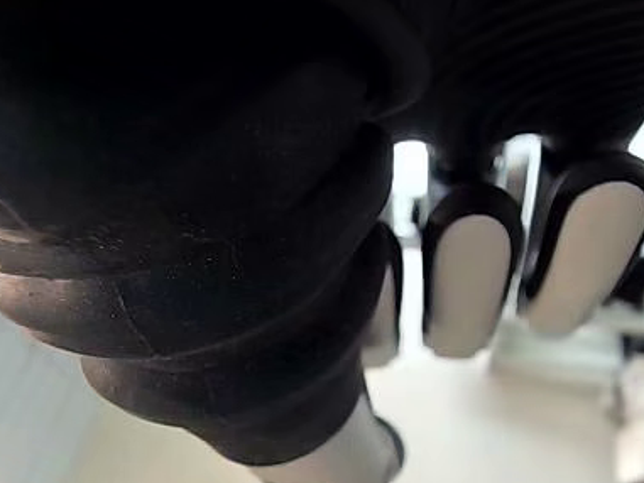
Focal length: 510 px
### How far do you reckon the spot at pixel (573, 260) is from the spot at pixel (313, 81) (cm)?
6.1 cm

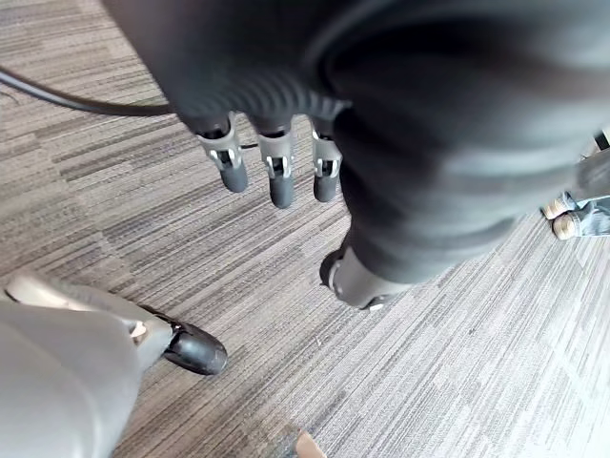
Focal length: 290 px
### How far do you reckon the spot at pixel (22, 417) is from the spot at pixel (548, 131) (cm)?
25.8 cm

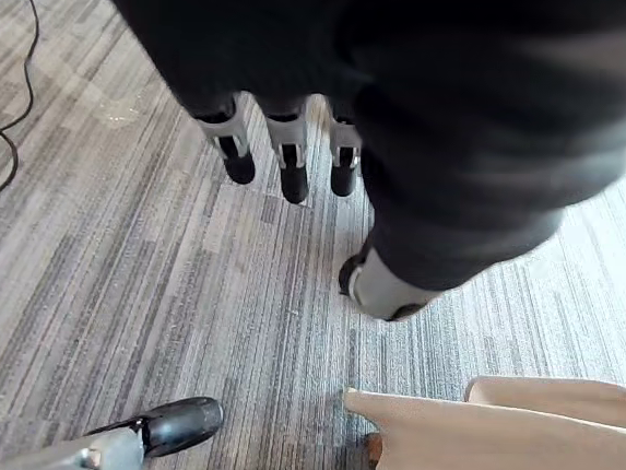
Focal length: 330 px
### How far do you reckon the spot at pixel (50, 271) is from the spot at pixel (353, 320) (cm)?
52.4 cm

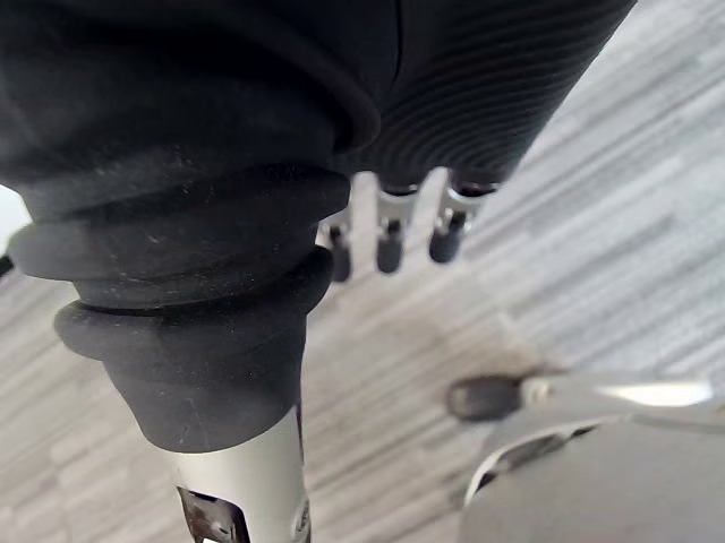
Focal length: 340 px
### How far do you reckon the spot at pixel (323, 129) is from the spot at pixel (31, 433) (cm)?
98.4 cm

